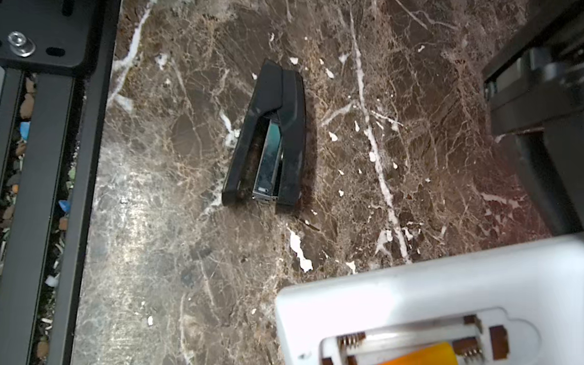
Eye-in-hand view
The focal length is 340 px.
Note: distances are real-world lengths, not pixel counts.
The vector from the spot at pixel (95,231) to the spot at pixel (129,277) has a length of 3.6 centimeters.
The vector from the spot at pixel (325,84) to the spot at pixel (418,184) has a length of 11.3 centimeters.
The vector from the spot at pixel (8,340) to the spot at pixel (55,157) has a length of 11.0 centimeters.
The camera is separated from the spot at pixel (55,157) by 26.5 centimeters.
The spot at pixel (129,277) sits 24.2 centimeters from the camera.
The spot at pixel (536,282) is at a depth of 8.9 centimeters.
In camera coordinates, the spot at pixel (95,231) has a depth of 25.1 centimeters.
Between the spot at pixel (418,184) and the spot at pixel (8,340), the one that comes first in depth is the spot at pixel (8,340).
